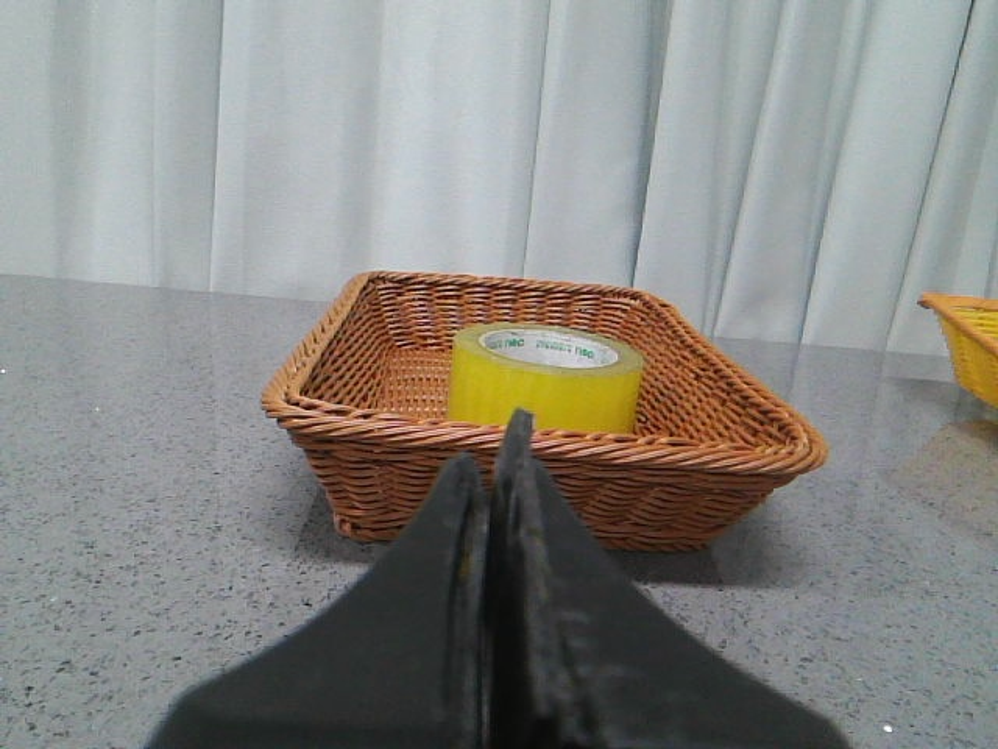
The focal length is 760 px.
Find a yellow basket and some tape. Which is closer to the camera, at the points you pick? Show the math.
Yellow basket: at (969, 320), depth ≈ 59.7 cm
Tape: at (577, 378), depth ≈ 39.3 cm
Depths: 39.3 < 59.7
Closer to the camera: tape
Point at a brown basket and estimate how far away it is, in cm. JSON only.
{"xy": [702, 484], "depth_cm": 31.6}
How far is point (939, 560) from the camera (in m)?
0.378
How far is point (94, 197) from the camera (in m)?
0.761
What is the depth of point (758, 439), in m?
0.372
